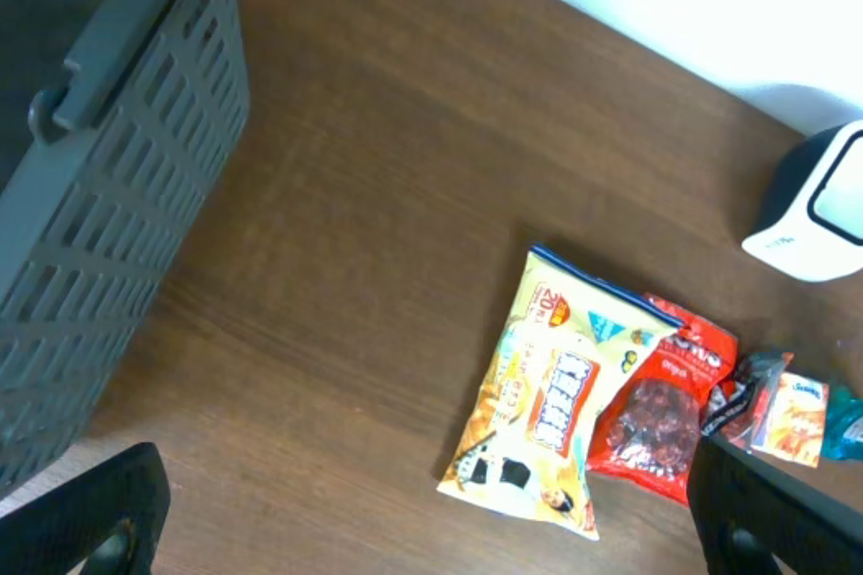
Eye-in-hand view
Question: The grey slatted basket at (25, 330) sits on which side of the fingers, left or right?
Answer: Left.

Question: The snack bag at (585, 330) sits on which side of the fingers, left or right?
Answer: Right.

Question: How much does the wrist need to advance for the fingertips to be even with the grey slatted basket (inches)?
Answer: About 5 inches.

Question: The snack bag at (585, 330): still ahead of the fingertips after they advance 24 inches in the direction they face? Write 1 for yes and 0 for no.
Answer: 0

